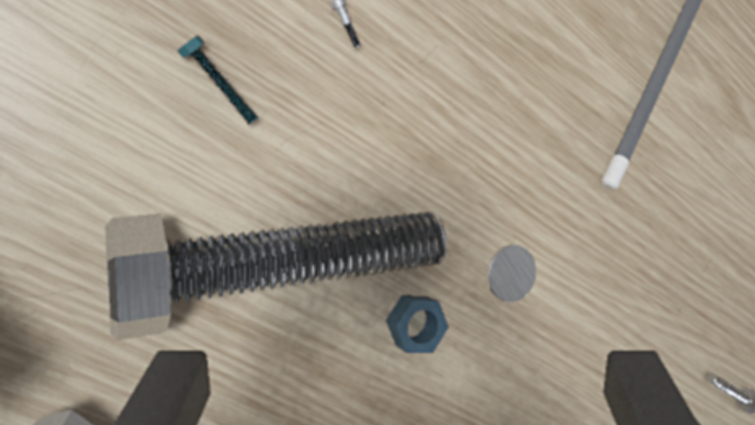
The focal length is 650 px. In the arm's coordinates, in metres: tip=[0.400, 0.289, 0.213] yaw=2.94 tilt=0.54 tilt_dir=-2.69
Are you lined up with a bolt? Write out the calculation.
Bolt: at (251, 261)
Going straight down, the gripper lands at: (237, 248)
Gap right in the image ≈ 0.004 m
Gap up in the image ≈ -0.003 m
Image right, in the arm's axes = (cos(yaw), sin(yaw)) = (cos(2.94), sin(2.94)) = (-0.980, 0.200)
Image up, in the arm's axes = (-sin(yaw), cos(yaw)) = (-0.200, -0.980)
Move = gap right × image right + gap up × image up = 0.004 × (-0.980, 0.200) + (-0.003) × (-0.200, -0.980) = (-0.003, 0.004) m
Goal = tip + move = (0.400, 0.289) + (-0.003, 0.004) = (0.397, 0.293) m
Length of the move = √((-0.003)² + 0.004²) = 0.005 m
Lined up (within 0.02 m)? 0.005 < 0.02, so yes
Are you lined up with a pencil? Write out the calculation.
Pencil: at (664, 65)
Going straight down, the gripper lands at: (237, 248)
Gap right in the image ≈ 0.196 m
Gap up in the image ≈ 0.069 m
Image right, in the arm's axes = (cos(yaw), sin(yaw)) = (cos(2.94), sin(2.94)) = (-0.980, 0.200)
Image up, in the arm's axes = (-sin(yaw), cos(yaw)) = (-0.200, -0.980)
Move = gap right × image right + gap up × image up = 0.196 × (-0.980, 0.200) + 0.069 × (-0.200, -0.980) = (-0.206, -0.028) m
Goal = tip + move = (0.400, 0.289) + (-0.206, -0.028) = (0.194, 0.261) m
Length of the move = √((-0.206)² + (-0.028)²) = 0.208 m
Lined up (within 0.02 m)? 0.208 ≥ 0.02, so no
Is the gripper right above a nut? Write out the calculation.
Nut: at (428, 329)
Going straight down, the gripper lands at: (237, 248)
Gap right in the image ≈ 0.075 m
Gap up in the image ≈ -0.038 m
Image right, in the arm's axes = (cos(yaw), sin(yaw)) = (cos(2.94), sin(2.94)) = (-0.980, 0.200)
Image up, in the arm's axes = (-sin(yaw), cos(yaw)) = (-0.200, -0.980)
Move = gap right × image right + gap up × image up = 0.075 × (-0.980, 0.200) + (-0.038) × (-0.200, -0.980) = (-0.066, 0.052) m
Goal = tip + move = (0.400, 0.289) + (-0.066, 0.052) = (0.334, 0.341) m
Length of the move = √((-0.066)² + 0.052²) = 0.084 m
Lined up (within 0.02 m)? 0.084 ≥ 0.02, so no
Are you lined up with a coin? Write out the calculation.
Coin: at (511, 272)
Going straight down, the gripper lands at: (237, 248)
Gap right in the image ≈ 0.114 m
Gap up in the image ≈ -0.021 m
Image right, in the arm's axes = (cos(yaw), sin(yaw)) = (cos(2.94), sin(2.94)) = (-0.980, 0.200)
Image up, in the arm's axes = (-sin(yaw), cos(yaw)) = (-0.200, -0.980)
Move = gap right × image right + gap up × image up = 0.114 × (-0.980, 0.200) + (-0.021) × (-0.200, -0.980) = (-0.108, 0.043) m
Goal = tip + move = (0.400, 0.289) + (-0.108, 0.043) = (0.292, 0.332) m
Length of the move = √((-0.108)² + 0.043²) = 0.116 m
Lined up (within 0.02 m)? 0.116 ≥ 0.02, so no
